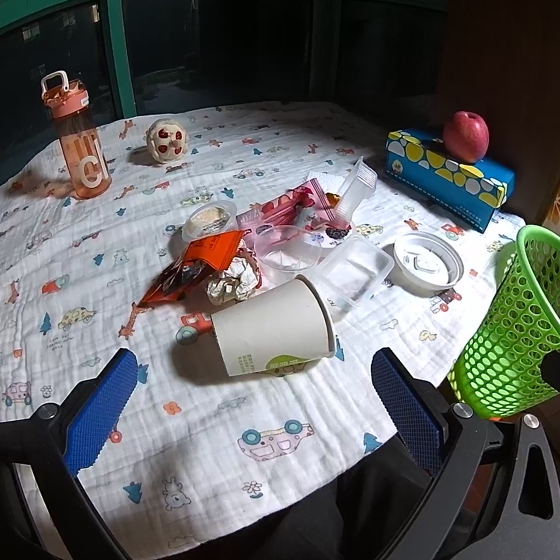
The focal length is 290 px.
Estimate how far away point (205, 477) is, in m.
0.167
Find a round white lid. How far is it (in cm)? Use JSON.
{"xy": [425, 258], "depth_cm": 31.4}
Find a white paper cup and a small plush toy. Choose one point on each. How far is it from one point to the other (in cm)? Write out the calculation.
White paper cup: pixel (284, 326), depth ≈ 20.6 cm
Small plush toy: pixel (165, 138), depth ≈ 47.5 cm
Gap in the image plane ≈ 33.7 cm
Depth gap = 47.5 − 20.6 = 26.9 cm
Total distance = √(gap in the image plane² + depth gap²) = √(33.7² + 26.9²) = 43.1 cm
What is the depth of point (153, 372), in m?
0.234
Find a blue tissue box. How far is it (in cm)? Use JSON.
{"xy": [472, 191], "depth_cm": 33.0}
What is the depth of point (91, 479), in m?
0.160
